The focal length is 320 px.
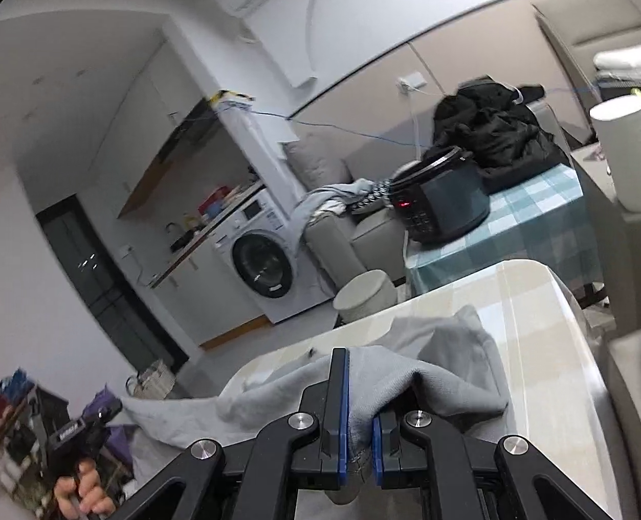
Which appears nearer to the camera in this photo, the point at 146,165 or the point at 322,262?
the point at 322,262

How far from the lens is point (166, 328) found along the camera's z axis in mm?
3079

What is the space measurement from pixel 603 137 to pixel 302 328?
2066mm

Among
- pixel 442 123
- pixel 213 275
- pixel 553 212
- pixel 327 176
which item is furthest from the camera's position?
pixel 213 275

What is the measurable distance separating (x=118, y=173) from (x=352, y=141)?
2.414 m

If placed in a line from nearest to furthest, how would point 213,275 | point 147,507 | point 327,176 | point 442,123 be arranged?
point 147,507, point 442,123, point 327,176, point 213,275

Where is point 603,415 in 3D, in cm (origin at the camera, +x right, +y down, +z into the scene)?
(21.3, 11.6, 14.0)

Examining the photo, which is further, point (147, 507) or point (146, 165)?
point (146, 165)

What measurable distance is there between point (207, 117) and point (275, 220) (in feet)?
3.562

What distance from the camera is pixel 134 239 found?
3.113 metres

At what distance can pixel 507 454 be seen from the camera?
5.6 centimetres

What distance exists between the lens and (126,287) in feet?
9.550

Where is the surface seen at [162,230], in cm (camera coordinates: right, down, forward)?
(-181.5, -35.9, 326.0)

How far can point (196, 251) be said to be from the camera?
261.7 centimetres

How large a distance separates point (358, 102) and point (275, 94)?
72.2 centimetres

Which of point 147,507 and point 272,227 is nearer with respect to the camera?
point 147,507

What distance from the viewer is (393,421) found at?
8.1 centimetres

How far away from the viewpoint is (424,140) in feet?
6.371

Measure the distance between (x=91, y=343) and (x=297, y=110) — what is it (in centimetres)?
236.1

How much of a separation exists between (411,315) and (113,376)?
228.1cm

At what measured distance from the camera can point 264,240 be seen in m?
2.144

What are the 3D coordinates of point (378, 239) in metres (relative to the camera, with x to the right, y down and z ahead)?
(0.306, -0.109, 1.643)

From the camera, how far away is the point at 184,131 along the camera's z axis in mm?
2267
